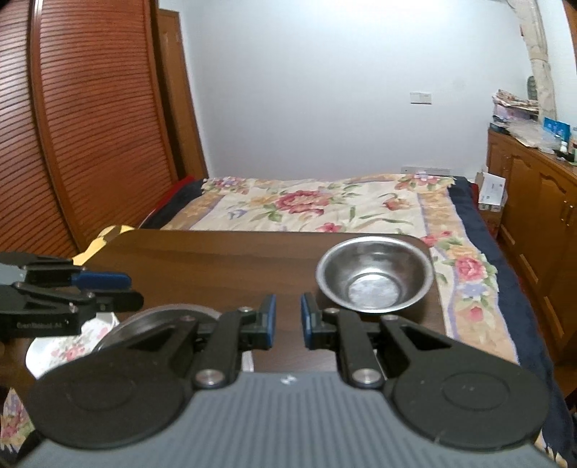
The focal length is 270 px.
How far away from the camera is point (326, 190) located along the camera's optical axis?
132.5 centimetres

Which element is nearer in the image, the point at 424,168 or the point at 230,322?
the point at 230,322

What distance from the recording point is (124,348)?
64 mm

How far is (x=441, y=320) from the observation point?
0.242m

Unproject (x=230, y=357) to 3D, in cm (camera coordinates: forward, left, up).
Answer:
(7.1, 1.8, -3.5)

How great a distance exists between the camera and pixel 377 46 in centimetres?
150.1

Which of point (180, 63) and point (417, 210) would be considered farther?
point (180, 63)

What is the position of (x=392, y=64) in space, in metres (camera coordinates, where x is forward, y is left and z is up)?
(1.542, -0.747, 1.276)

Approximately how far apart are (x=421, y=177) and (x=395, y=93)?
0.881m

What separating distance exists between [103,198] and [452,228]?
1.410m

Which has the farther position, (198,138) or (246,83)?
(198,138)

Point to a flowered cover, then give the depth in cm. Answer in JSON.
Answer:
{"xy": [317, 205], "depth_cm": 116.0}

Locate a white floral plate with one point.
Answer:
[69,346]

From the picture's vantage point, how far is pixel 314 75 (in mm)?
1756

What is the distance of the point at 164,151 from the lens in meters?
1.272

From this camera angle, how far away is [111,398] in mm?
41

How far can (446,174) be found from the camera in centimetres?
184.3

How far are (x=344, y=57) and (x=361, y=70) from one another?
15.9 centimetres

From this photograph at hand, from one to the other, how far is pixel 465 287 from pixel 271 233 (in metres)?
0.550

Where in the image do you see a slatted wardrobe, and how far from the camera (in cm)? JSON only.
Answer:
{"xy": [90, 126], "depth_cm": 80.7}
